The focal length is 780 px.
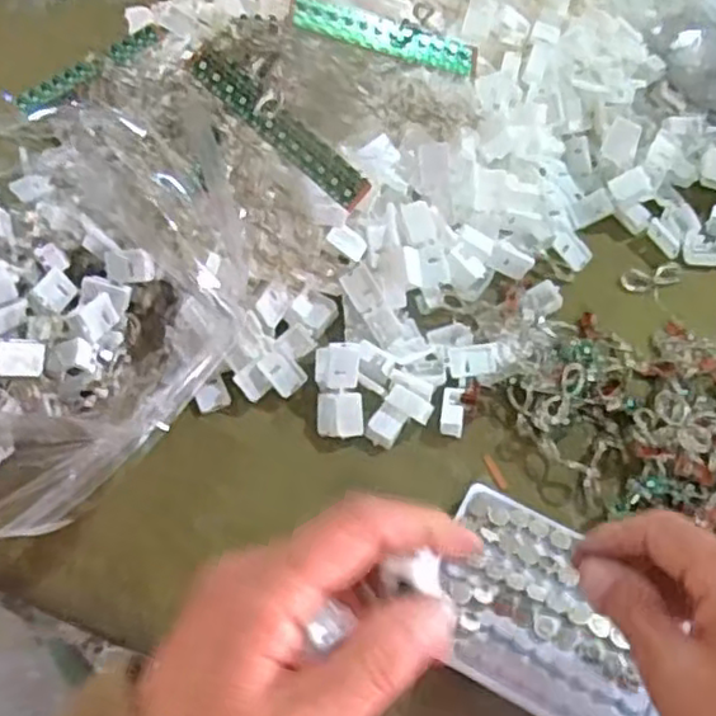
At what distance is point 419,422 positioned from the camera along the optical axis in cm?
45.9

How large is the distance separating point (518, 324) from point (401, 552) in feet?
0.858

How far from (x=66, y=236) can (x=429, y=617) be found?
1.044 ft

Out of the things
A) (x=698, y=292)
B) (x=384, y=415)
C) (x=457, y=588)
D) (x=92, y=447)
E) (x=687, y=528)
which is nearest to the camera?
(x=687, y=528)

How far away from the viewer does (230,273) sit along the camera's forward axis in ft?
1.528

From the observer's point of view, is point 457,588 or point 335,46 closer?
point 457,588

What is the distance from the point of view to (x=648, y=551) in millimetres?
311

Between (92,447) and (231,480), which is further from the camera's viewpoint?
(231,480)

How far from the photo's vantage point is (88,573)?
0.413m

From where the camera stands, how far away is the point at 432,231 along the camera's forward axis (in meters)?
0.494

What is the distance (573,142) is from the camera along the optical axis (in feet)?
1.831

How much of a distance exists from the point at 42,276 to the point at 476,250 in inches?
10.29

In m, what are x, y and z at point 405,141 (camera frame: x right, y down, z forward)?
(0.030, -0.138, 0.498)

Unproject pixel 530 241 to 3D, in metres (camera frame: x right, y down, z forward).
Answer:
(0.116, -0.078, 0.527)

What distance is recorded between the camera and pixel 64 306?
0.435m

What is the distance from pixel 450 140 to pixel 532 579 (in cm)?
27.0

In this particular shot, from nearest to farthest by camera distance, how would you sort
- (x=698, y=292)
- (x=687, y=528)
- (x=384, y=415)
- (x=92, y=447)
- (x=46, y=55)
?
1. (x=687, y=528)
2. (x=92, y=447)
3. (x=384, y=415)
4. (x=698, y=292)
5. (x=46, y=55)

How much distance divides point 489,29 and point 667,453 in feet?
1.013

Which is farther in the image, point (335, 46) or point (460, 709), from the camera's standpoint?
point (335, 46)

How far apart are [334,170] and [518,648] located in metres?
0.276

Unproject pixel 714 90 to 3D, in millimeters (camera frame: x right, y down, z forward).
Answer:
(252, -189, 552)

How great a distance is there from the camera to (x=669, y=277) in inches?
20.60

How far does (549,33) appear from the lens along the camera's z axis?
0.541 meters
